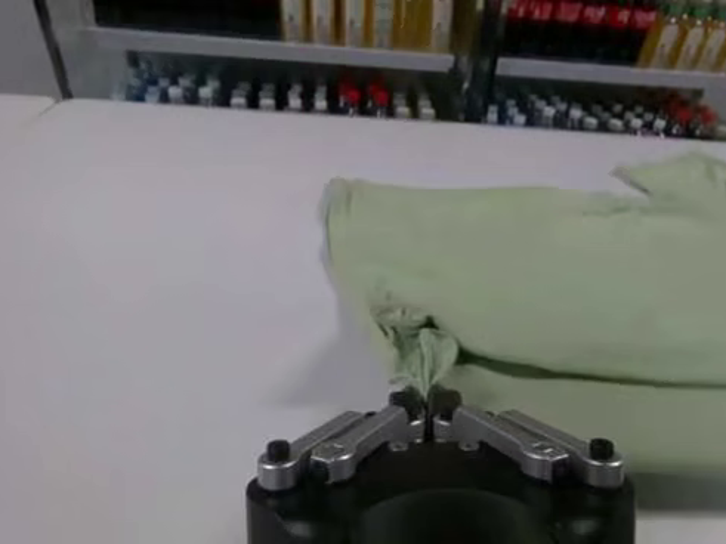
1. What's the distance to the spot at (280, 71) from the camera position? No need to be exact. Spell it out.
One hundred forty-eight centimetres.
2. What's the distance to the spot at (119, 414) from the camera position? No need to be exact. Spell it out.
Twenty-six centimetres.
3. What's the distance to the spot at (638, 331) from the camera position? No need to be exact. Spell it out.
Thirty-two centimetres.
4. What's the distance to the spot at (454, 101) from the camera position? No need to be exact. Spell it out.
One hundred twenty-eight centimetres.
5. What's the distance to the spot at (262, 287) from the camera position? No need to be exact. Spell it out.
Thirty-five centimetres.
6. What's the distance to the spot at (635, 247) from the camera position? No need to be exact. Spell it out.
Forty-one centimetres.
